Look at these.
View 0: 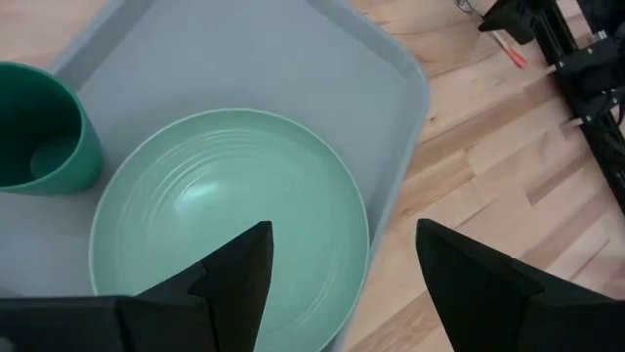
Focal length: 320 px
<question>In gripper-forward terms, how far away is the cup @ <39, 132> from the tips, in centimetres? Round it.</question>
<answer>16 centimetres</answer>
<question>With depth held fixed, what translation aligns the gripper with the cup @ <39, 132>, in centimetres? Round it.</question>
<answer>left: 24 centimetres / up: 0 centimetres</answer>
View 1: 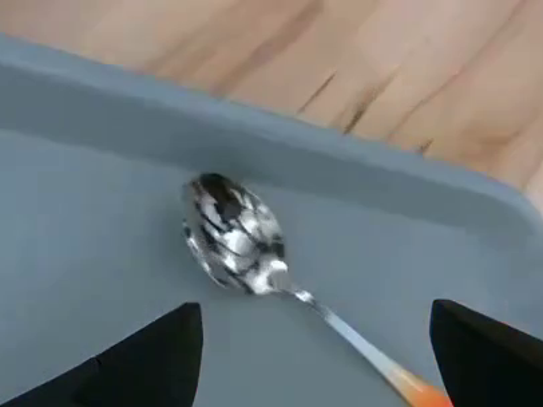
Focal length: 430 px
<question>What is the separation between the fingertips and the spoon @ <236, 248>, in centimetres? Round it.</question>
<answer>4 centimetres</answer>
